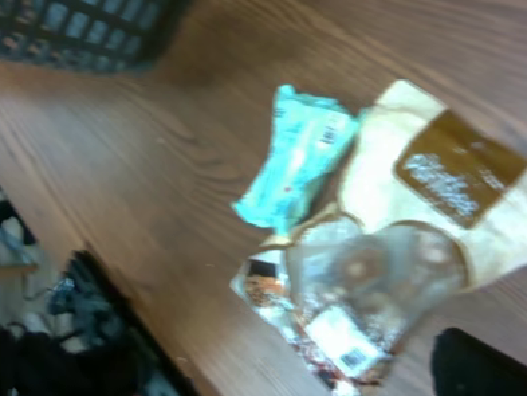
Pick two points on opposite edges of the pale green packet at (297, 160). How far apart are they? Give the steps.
True size ≈ 11.4 cm
Endpoints: (271, 228), (322, 97)
Apparent size = √((322 − 271)² + (228 − 97)²) = 141 px
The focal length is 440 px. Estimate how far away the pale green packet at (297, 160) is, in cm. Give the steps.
Depth = focal length × true size ÷ apparent size = 440 × 11.4 ÷ 141 = 35.6 cm
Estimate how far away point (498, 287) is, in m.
0.301
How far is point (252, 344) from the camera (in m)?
0.406
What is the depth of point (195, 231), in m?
0.449
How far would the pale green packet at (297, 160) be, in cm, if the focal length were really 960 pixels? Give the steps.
Depth = focal length × true size ÷ apparent size = 960 × 11.4 ÷ 141 = 77.6 cm
